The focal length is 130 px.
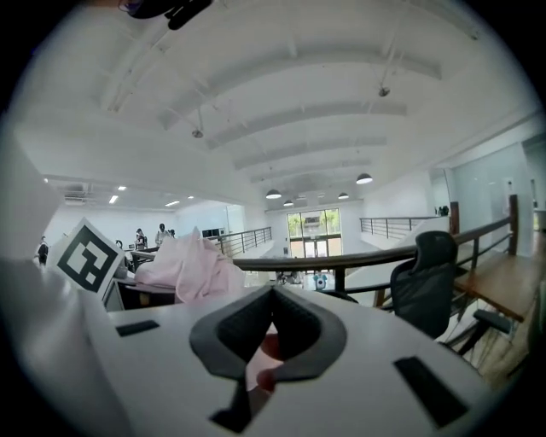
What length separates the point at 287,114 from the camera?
252.7 centimetres

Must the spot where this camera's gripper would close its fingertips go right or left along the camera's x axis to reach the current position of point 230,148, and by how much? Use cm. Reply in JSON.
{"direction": "left", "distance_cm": 133.9}

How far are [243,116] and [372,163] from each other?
5205 millimetres

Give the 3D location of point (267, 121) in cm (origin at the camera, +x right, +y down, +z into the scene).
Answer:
(-16.8, -243.2, 271.6)

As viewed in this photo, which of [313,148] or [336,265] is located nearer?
[336,265]

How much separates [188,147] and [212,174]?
1.077m

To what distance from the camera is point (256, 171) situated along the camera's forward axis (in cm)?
495.9

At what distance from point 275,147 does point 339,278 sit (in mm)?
4199

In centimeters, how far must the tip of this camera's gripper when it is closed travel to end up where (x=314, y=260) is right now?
71.1

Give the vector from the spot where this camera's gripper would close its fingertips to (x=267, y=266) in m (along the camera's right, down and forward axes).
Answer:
(-0.038, 0.253, 0.712)

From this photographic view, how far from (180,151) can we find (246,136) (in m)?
1.752

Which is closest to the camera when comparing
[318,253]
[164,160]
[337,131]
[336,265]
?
[336,265]

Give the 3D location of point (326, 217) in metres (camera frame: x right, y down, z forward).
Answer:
(2.652, -0.157, 6.295)

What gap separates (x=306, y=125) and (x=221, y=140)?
2333 millimetres

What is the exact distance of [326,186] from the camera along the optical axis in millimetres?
5995

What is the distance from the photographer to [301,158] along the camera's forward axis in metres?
4.237

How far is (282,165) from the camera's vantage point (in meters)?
4.668

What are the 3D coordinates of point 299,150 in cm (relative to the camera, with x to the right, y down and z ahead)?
(82.6, -232.7, 395.3)

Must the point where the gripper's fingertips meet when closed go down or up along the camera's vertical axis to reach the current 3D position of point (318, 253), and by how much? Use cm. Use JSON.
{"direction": "down", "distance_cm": 170.3}

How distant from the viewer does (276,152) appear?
412.0cm

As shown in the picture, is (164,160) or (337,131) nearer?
(164,160)

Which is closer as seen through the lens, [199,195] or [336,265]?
[336,265]

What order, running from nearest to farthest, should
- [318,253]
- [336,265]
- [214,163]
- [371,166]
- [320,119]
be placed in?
[336,265] → [320,119] → [214,163] → [371,166] → [318,253]

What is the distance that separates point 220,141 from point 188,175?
50.25 inches

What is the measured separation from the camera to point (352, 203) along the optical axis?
5927mm

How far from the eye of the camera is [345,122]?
2.659 meters

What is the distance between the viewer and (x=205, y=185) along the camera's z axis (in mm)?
3313
